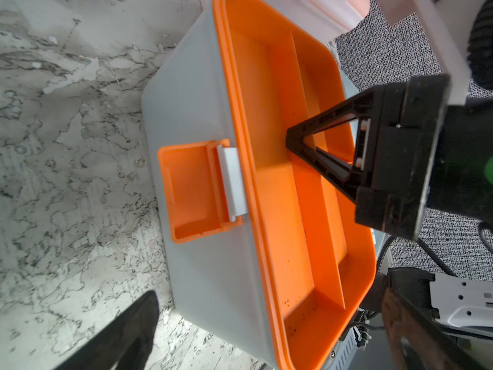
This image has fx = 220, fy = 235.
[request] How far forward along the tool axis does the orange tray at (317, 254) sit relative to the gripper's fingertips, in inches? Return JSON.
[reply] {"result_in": 3.0}
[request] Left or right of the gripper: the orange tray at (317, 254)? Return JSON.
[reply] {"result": "right"}
